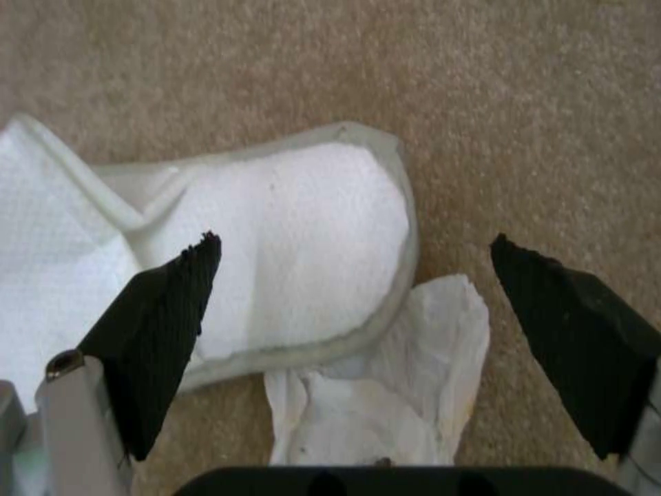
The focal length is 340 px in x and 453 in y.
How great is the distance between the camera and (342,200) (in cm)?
14.9

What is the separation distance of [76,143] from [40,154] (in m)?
0.09

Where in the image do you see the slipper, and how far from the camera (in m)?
[303,242], 0.150 m

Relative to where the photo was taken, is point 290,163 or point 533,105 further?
point 533,105

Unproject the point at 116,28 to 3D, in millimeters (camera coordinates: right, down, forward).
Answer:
(-158, -123, 250)

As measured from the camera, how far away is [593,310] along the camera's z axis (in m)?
0.08

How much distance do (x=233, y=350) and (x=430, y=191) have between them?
12.0 cm

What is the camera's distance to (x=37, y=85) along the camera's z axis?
23.9cm

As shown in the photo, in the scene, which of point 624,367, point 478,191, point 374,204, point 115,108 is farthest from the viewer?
point 115,108

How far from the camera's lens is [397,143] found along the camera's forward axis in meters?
0.18

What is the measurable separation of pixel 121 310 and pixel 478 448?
5.67 inches

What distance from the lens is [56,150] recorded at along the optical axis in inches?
5.78

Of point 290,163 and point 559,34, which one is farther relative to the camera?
point 559,34

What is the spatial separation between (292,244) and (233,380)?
61 millimetres

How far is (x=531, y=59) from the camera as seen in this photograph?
0.20 metres

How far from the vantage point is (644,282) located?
0.16 m

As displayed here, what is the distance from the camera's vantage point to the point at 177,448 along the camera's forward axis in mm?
160

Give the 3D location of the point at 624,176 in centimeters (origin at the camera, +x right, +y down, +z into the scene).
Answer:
(15.5, -2.9, 17.7)
